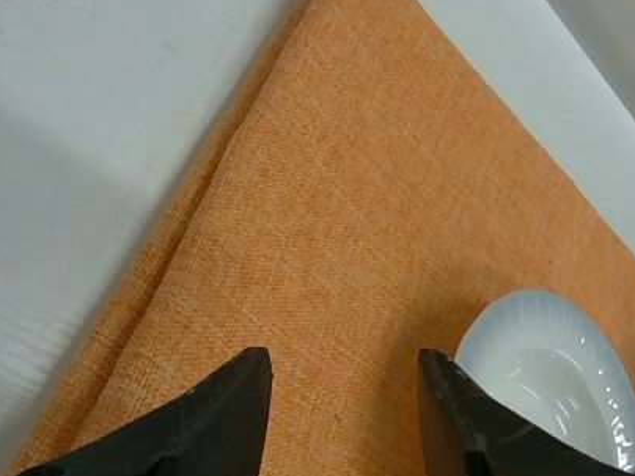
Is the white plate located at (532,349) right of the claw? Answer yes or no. yes
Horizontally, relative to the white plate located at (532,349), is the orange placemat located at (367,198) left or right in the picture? left
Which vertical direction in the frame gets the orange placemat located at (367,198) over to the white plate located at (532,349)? down
